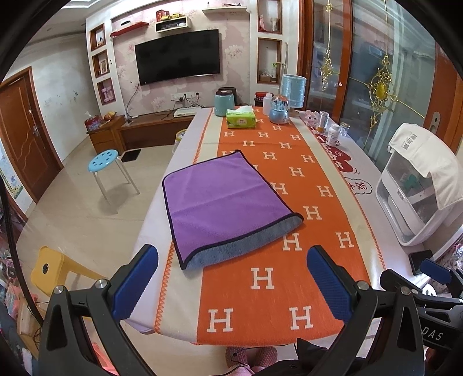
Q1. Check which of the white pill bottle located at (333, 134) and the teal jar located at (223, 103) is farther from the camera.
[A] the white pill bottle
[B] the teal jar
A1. B

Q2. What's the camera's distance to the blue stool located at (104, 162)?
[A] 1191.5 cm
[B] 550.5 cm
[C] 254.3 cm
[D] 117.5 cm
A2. D

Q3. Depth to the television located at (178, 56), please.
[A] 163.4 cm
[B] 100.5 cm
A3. A

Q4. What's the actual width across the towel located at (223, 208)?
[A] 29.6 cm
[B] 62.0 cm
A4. A

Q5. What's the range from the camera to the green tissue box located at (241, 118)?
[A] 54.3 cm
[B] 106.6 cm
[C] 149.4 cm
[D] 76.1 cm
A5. D

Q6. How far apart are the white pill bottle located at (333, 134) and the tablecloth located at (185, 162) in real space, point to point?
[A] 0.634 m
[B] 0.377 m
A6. A

